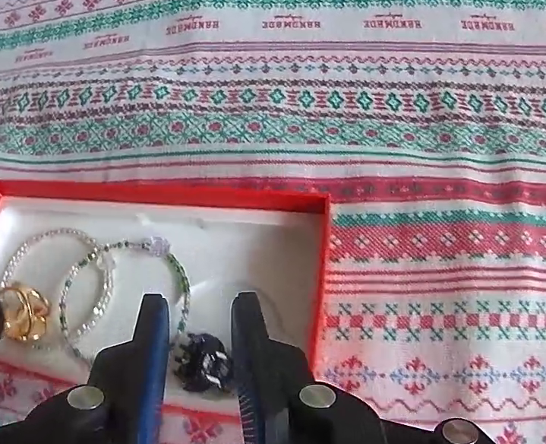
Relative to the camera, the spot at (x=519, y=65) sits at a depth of 276 millimetres.
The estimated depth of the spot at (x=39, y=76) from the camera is 304 millimetres.
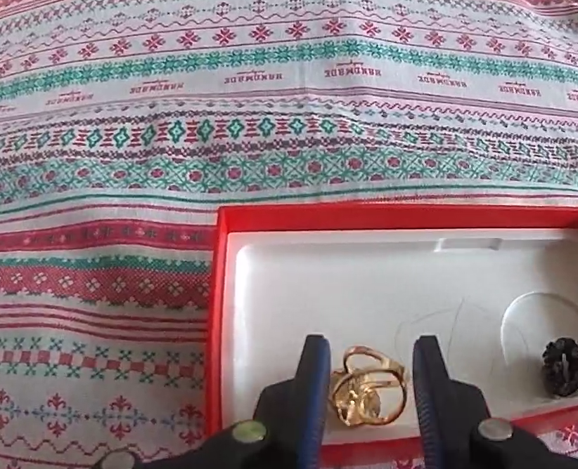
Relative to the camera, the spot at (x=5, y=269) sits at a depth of 194 millimetres.
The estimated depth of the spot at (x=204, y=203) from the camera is 228 millimetres.
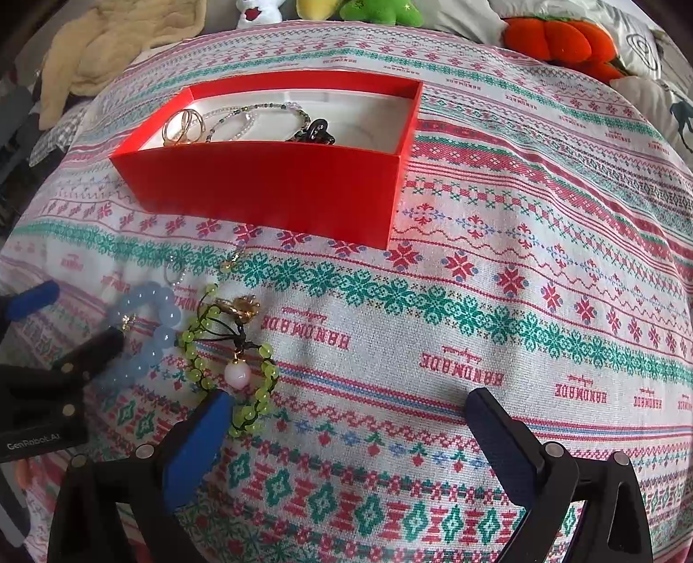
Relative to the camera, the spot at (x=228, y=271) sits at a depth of 136 millimetres.
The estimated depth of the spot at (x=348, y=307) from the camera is 122 millimetres.
